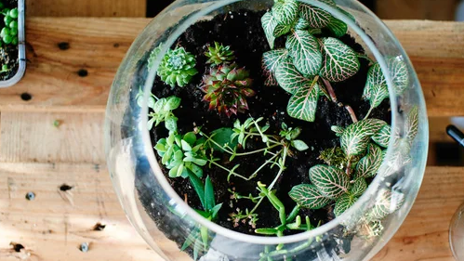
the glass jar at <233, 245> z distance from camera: 62.8 centimetres.
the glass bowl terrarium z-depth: 65.2 centimetres.
